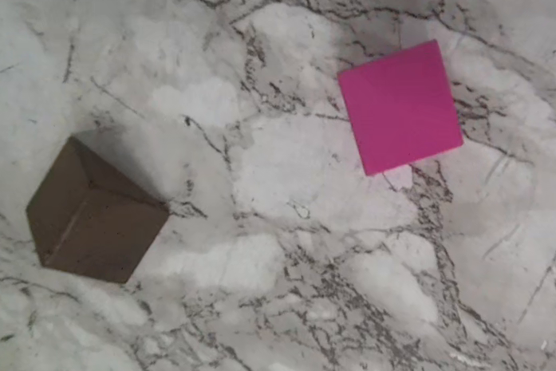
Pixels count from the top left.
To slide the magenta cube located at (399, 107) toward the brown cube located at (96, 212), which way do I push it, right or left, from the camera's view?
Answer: left
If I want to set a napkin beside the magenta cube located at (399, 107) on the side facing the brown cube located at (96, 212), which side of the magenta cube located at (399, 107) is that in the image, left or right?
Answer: left
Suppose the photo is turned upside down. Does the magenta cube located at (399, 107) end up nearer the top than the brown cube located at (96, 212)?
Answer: no
